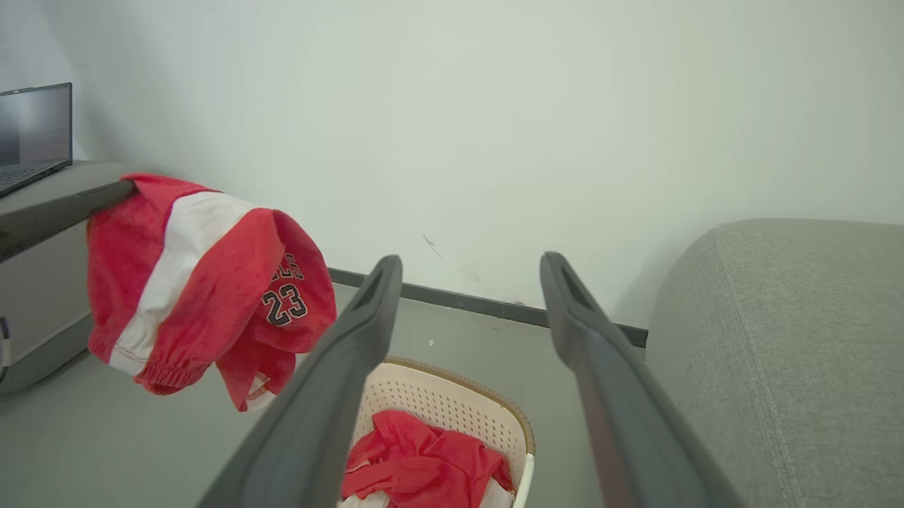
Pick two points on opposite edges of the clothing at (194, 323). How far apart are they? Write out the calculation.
Real span ≈ 13.0 cm
Opposite edges: (172, 392), (235, 198)
Apparent span = √((235 − 172)² + (392 − 198)²) = 204 px
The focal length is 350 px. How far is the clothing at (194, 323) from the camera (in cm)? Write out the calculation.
Depth = focal length × real span / apparent span = 350 × 13.0 / 204 = 22.3 cm
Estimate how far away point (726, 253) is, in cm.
36.5
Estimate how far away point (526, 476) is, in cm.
36.4
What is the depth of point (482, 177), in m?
0.59
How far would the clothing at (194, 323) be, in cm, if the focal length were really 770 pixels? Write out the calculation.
Depth = focal length × real span / apparent span = 770 × 13.0 / 204 = 49.1 cm
